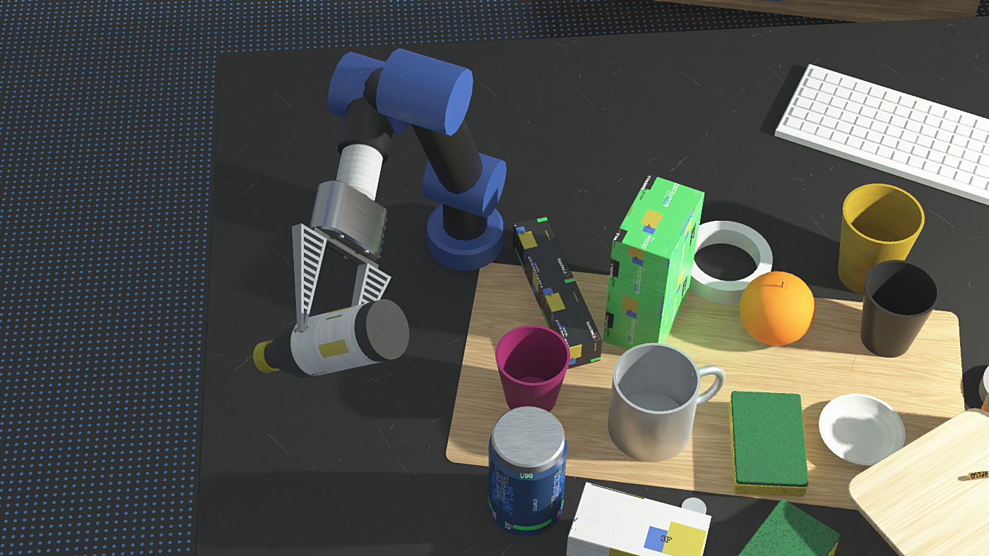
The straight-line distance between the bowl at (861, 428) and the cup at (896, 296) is 0.16 meters.
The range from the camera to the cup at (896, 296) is 1.68 meters.
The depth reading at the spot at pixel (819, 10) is 3.05 meters.
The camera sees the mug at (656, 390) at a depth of 1.63 meters.
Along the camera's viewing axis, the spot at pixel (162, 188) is 2.91 meters out.
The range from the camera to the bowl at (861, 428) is 1.61 meters.
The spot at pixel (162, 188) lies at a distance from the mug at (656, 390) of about 1.54 meters.
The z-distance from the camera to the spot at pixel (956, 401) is 1.63 meters.
